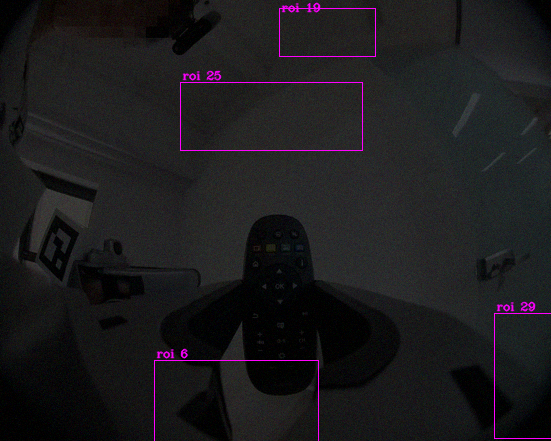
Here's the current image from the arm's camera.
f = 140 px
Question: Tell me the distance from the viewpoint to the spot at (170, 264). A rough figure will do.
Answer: 60 inches

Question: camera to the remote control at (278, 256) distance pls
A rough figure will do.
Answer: 4 inches

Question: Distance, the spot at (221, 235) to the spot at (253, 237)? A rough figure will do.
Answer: 40 inches

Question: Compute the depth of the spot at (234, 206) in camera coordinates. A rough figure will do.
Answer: 40 inches

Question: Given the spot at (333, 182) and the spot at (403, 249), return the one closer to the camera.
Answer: the spot at (403, 249)

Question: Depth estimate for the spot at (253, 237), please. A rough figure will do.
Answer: 4 inches

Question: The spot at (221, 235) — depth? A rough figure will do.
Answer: 41 inches

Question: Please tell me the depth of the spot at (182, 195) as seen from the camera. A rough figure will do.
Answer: 68 inches

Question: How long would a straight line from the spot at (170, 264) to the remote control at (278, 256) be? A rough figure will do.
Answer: 78 inches

